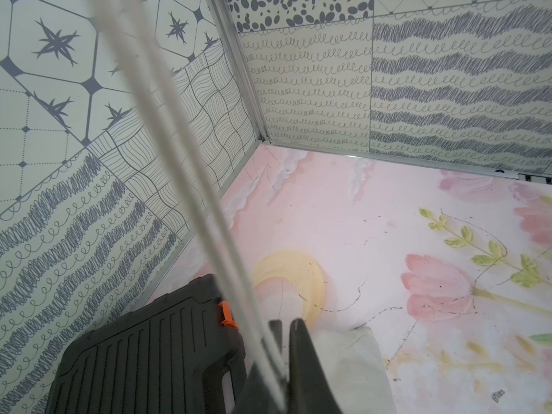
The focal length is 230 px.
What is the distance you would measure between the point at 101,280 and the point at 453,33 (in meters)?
0.743

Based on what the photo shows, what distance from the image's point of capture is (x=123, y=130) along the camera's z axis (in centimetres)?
42.2

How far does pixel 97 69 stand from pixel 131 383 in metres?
0.438

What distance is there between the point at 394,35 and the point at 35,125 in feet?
1.918

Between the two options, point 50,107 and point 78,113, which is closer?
point 50,107

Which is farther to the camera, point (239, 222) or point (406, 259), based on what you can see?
point (239, 222)

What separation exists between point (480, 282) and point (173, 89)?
2.115ft

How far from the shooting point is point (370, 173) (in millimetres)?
532

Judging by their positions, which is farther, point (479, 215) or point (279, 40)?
point (279, 40)

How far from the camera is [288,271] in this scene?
44.7 cm

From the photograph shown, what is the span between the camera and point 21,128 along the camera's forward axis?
32.0 cm

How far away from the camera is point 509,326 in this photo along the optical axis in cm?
30.9

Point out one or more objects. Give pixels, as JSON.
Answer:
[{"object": "white cords", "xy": [178, 169]}]

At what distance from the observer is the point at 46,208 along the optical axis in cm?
35.9

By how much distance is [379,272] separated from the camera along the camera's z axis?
1.309 ft

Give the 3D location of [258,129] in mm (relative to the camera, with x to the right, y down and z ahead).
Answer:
(-56, -234, 747)

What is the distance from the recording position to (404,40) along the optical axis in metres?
0.410

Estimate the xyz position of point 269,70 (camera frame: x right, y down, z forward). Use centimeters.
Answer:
(-1.5, -33.3, 60.0)
